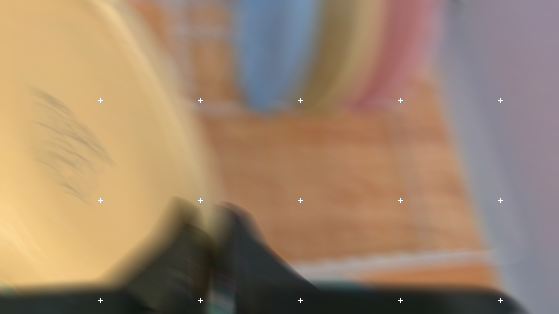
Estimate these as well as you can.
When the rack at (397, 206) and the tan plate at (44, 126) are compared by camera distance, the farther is the rack.
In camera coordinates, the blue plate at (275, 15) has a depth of 453 millimeters.
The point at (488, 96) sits 617 millimeters from the camera.
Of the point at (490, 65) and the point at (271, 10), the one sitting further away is the point at (490, 65).
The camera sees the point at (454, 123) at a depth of 630 millimeters.
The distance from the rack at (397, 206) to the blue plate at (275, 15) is 274 millimeters.
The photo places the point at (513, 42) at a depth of 583 millimeters.
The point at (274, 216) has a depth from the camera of 504 millimeters.
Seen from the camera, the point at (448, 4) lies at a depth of 673 millimeters.
